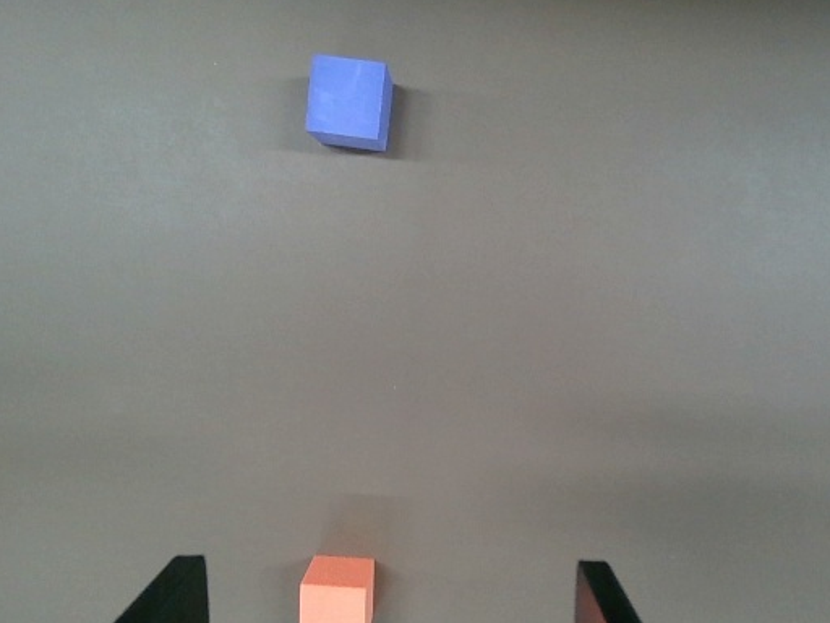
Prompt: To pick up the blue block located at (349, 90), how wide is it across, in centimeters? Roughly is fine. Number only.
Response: 7

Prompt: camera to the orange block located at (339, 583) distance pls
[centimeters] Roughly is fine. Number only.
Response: 58

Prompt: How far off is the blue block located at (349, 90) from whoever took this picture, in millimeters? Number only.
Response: 503

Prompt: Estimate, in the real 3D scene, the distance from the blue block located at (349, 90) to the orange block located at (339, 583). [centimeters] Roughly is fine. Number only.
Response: 43

